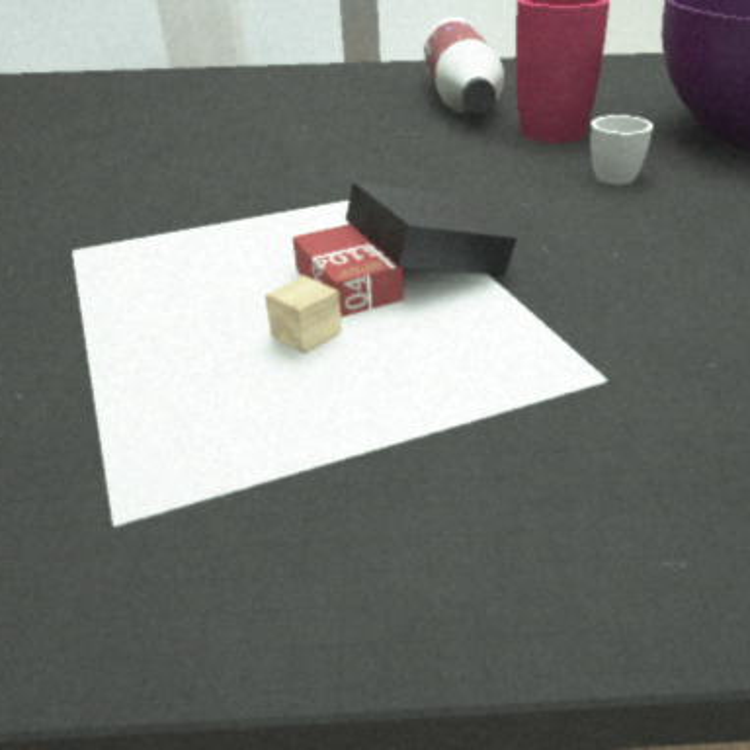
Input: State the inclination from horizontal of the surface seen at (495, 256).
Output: 90°
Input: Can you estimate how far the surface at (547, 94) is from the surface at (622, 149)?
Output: 0.117 m
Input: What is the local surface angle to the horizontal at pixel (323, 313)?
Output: 90°
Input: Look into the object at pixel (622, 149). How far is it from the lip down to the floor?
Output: 0.040 m
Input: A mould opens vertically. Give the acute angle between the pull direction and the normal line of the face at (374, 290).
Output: 90°
